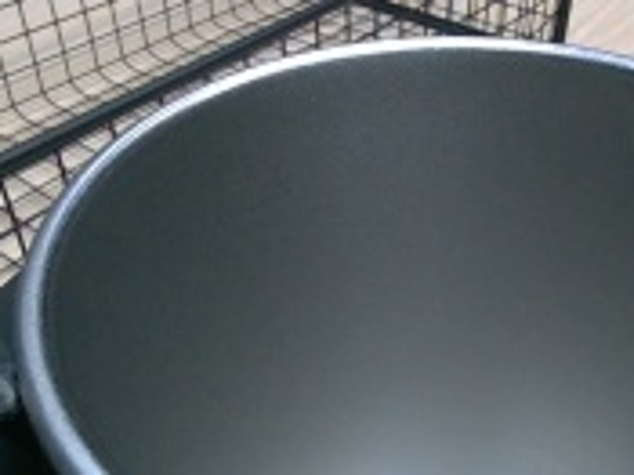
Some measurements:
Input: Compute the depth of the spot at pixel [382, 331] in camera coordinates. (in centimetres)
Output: 12.4 centimetres
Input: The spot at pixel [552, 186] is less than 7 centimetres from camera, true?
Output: no
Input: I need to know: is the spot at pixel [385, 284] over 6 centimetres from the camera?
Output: yes
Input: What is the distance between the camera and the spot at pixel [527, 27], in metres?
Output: 0.376 metres
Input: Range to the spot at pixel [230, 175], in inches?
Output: 3.8 inches
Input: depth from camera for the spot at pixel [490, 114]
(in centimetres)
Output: 10.8 centimetres
